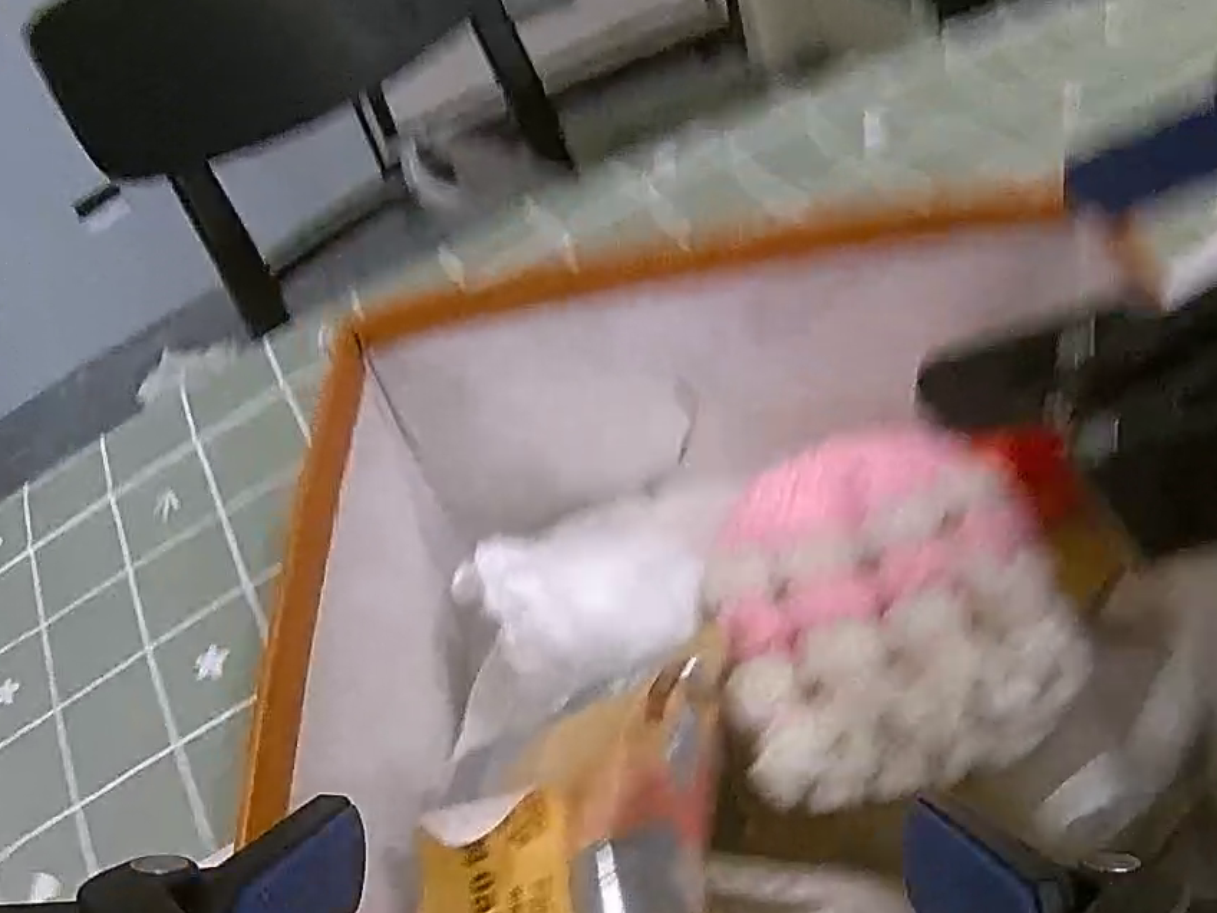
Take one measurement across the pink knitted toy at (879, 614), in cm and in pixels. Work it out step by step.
Physical span ≈ 7.8 cm
Edges: (734, 664), (1046, 557)
Span in pixels = sqrt((1046 - 734)^2 + (664 - 557)^2) = 330 px
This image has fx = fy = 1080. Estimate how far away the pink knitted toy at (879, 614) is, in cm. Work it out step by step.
Depth = focal length * physical span / span in pixels = 1080 * 7.8 / 330 = 25.5 cm
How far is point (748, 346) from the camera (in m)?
0.315
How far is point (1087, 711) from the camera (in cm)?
23.5
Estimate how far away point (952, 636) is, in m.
0.232
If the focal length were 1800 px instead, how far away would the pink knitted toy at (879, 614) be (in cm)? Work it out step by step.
Depth = focal length * physical span / span in pixels = 1800 * 7.8 / 330 = 42.5 cm
